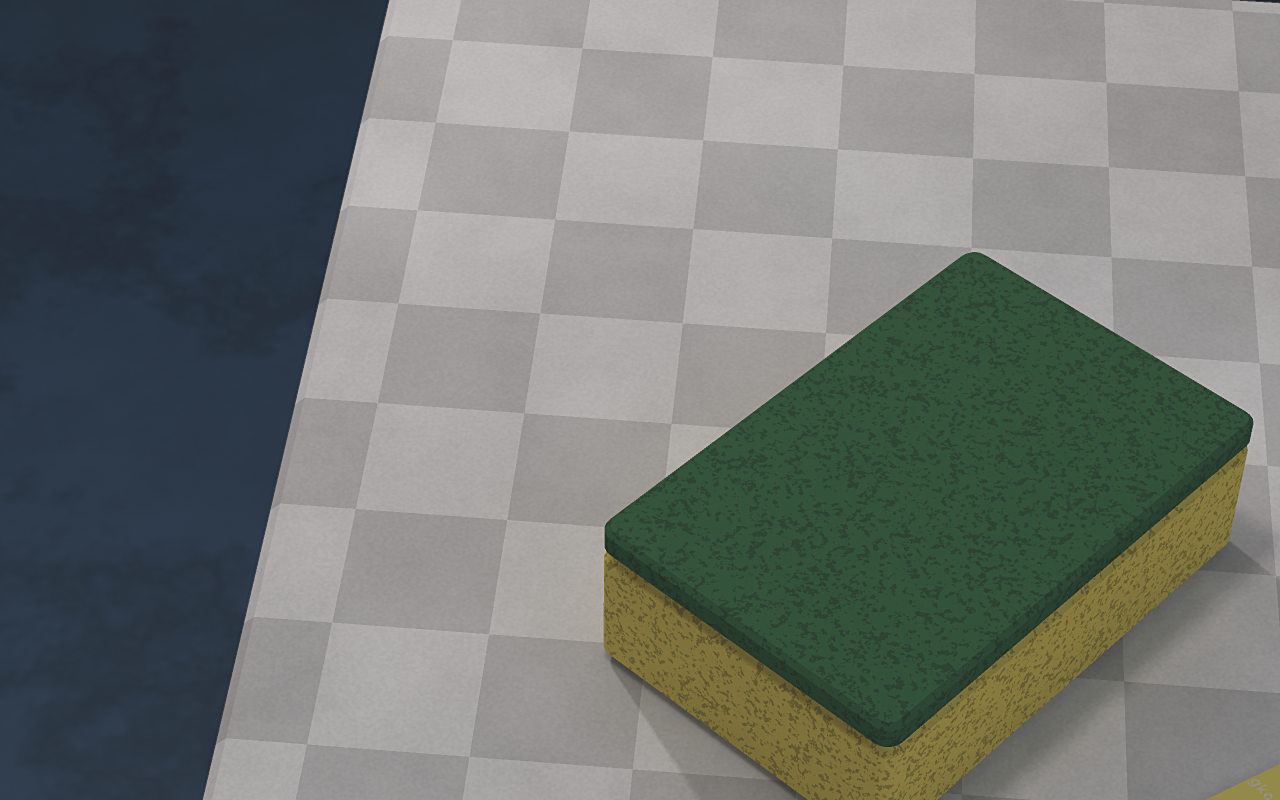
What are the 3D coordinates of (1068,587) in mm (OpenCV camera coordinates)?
(73, 32, 544)

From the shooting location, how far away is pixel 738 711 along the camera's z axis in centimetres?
54.9

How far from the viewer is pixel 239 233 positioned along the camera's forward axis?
1.60 meters

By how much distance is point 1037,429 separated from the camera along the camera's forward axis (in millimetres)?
569

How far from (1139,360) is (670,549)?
9.8 cm

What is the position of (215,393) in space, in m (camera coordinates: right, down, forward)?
(-0.201, -0.003, 1.514)

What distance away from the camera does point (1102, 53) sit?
0.70 m

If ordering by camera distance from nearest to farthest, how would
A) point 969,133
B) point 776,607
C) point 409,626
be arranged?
point 776,607 → point 409,626 → point 969,133

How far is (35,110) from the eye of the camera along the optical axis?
5.454 ft

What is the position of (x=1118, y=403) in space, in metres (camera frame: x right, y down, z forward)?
(0.086, 0.001, 0.574)

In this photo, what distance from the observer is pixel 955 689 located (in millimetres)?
529

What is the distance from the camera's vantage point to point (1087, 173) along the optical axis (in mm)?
670

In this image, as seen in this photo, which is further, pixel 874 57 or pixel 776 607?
pixel 874 57

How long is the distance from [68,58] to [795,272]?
1110 millimetres

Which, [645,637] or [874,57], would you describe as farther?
[874,57]

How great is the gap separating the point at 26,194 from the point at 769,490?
111.5cm

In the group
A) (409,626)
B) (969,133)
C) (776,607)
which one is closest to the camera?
(776,607)

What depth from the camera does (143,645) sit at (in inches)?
55.14

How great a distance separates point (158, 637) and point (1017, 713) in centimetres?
89.4

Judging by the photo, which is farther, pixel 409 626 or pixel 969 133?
pixel 969 133

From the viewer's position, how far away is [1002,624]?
535 mm

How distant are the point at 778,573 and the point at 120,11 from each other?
1.24 metres

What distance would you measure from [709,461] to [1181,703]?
94mm
